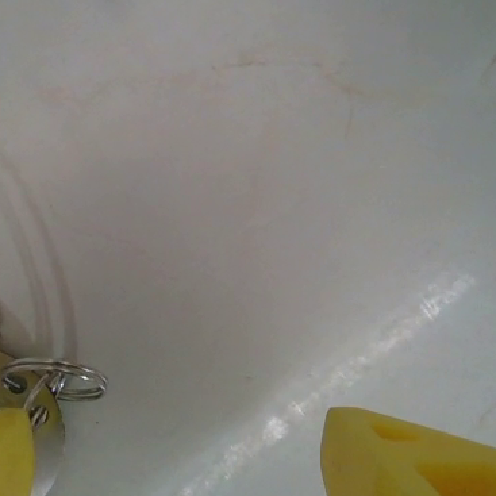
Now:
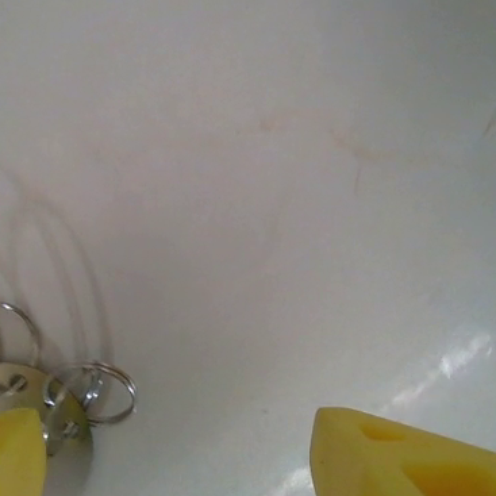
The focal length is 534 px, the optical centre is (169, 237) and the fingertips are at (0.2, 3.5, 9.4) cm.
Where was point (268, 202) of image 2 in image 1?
[250, 147]
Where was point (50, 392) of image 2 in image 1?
[13, 375]
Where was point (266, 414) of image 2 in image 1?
[251, 381]
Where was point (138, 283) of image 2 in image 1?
[105, 248]
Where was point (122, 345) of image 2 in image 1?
[88, 318]
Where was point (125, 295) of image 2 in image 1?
[90, 263]
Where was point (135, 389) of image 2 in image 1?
[106, 367]
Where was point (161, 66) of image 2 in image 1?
out of view
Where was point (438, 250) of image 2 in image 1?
[438, 197]
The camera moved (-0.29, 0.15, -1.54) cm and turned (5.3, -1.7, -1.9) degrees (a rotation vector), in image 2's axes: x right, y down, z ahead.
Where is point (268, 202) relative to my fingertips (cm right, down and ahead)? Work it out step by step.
In image 1: (250, 147)
Lens distortion: small
Without the rotation = (250, 147) rotated by (-5.3, 1.7, 1.9) degrees = (267, 200)
Disparity in y = 200 - 202 = -2 px, too small to triangulate
Depth ~ 13.8 cm
Right of the camera = (x - centre x) * depth / focal length = (268 - 169) * 13.8 / 534 = 2.6 cm
Down from the camera = (y - centre y) * depth / focal length = (202 - 237) * 13.8 / 534 = -0.9 cm
Offset = (right, down, depth) - fingertips = (2.6, -0.9, 13.8) - (0.2, 3.5, 9.4) = (2.4, -4.4, 4.4) cm
Between the fingers? no
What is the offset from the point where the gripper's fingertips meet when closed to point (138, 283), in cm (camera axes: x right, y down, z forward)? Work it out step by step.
In image 1: (105, 248)
Lens distortion: small
Without the rotation = (105, 248) rotated by (-5.3, 1.7, 1.9) degrees = (120, 296)
Disparity in x = 120 - 138 = -18 px
Pixels from centre = 120 - 169 = -49 px
Depth = (focal length * move right - pixels from centre * move ahead) / disparity = (534 * (-0.29) - (-49) * (-1.54)) / (-18) = (-154.86 - 75.46) / (-18) = -230.32 / (-18) = 12.8 cm
Right of the camera = (x - centre x) * depth / focal length = (138 - 169) * 12.8 / 534 = -0.7 cm
Down from the camera = (y - centre y) * depth / focal length = (283 - 237) * 12.8 / 534 = 1.1 cm
Offset = (right, down, depth) - fingertips = (-0.7, 1.1, 12.8) - (0.2, 3.5, 9.4) = (-0.9, -2.4, 3.4) cm
Between the fingers? no
